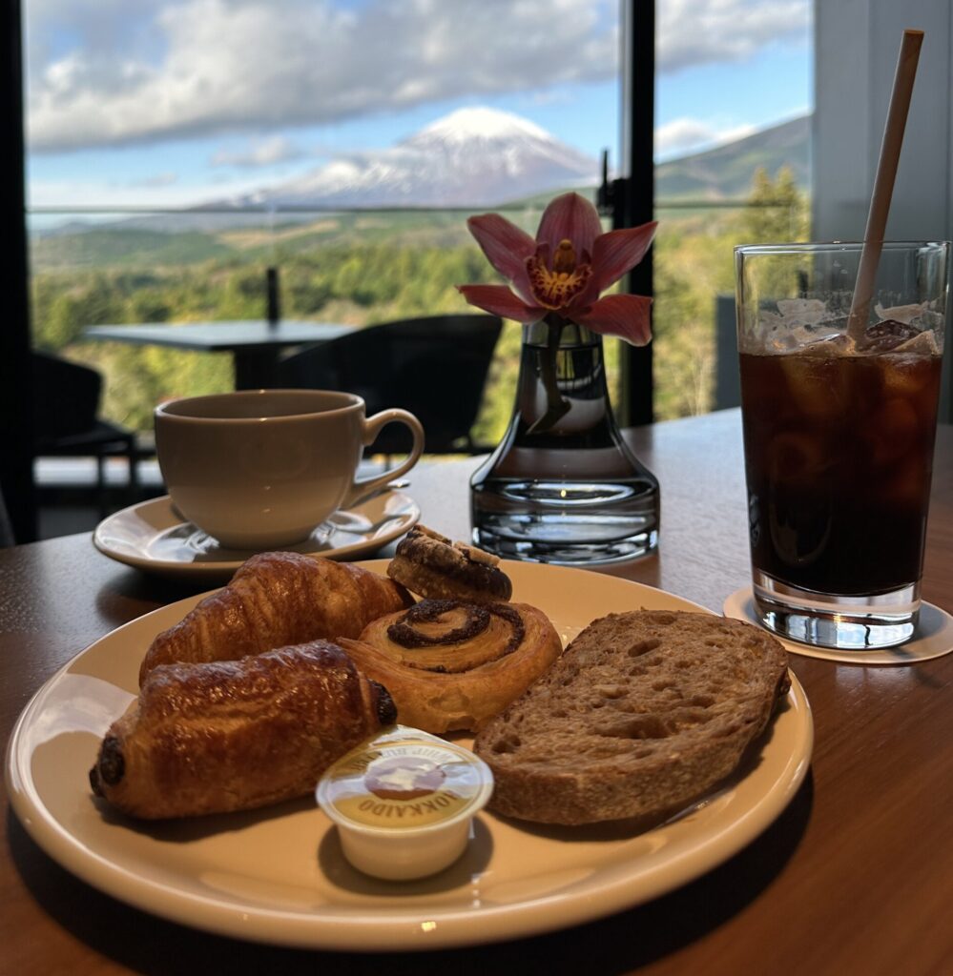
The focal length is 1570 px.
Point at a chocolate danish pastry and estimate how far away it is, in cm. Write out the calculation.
Pixel: (237, 731)
Edge pixels: (90, 778), (385, 690)
Apparent span = √((385 − 90)² + (778 − 690)²) = 308 px
Actual span ≈ 8.9 cm
Depth = focal length × actual span ÷ apparent span = 1570 × 8.9 ÷ 308 = 45.4 cm
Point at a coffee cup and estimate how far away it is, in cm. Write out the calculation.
Pixel: (270, 459)
Edge pixels: (162, 472), (422, 446)
Apparent span = √((422 − 162)² + (472 − 446)²) = 261 px
Actual span ≈ 11.2 cm
Depth = focal length × actual span ÷ apparent span = 1570 × 11.2 ÷ 261 = 67.4 cm
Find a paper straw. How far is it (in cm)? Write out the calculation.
Pixel: (885, 179)
Edge pixels: (854, 337), (915, 30)
Apparent span = √((915 − 854)² + (337 − 30)²) = 313 px
Actual span ≈ 11.0 cm
Depth = focal length × actual span ÷ apparent span = 1570 × 11.0 ÷ 313 = 55.2 cm
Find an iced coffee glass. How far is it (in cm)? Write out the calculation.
Pixel: (838, 436)
Edge pixels: (838, 646), (840, 245)
Apparent span = √((840 − 838)² + (646 − 245)²) = 401 px
Actual span ≈ 14.5 cm
Depth = focal length × actual span ÷ apparent span = 1570 × 14.5 ÷ 401 = 56.8 cm
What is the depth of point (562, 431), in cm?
67.9
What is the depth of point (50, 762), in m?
0.46
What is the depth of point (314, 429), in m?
0.67
